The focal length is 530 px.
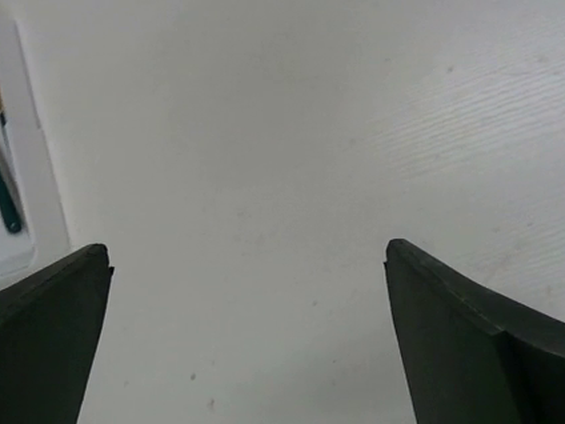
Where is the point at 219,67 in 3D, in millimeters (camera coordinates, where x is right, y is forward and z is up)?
(-54, 445, 124)

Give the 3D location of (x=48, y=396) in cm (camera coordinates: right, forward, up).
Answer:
(-4.9, 10.9, -3.8)

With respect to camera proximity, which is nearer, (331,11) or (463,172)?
(463,172)

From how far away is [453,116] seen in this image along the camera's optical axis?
15.10 inches

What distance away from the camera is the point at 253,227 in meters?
0.436

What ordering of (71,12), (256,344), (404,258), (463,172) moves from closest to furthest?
(404,258), (463,172), (256,344), (71,12)

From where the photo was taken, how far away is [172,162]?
0.461m

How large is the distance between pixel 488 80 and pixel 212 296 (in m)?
0.275

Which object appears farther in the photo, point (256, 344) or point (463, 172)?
point (256, 344)

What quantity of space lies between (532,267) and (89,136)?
1.283ft

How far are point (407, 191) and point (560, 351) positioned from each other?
1.081ft

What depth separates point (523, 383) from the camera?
0.238 feet

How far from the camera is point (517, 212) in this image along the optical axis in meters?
0.371

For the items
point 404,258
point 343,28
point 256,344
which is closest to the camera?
point 404,258

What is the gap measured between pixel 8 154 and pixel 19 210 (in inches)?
2.26

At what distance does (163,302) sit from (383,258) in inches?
7.74

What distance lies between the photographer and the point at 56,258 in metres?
0.480

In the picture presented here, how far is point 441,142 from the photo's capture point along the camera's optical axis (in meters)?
0.386

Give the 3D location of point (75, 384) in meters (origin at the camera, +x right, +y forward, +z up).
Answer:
(-0.049, 0.124, -0.040)

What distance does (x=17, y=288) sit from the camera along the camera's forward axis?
10.7 centimetres

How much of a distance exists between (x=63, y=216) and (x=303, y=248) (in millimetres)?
241

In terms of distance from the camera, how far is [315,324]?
0.420 meters

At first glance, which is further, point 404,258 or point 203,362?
point 203,362
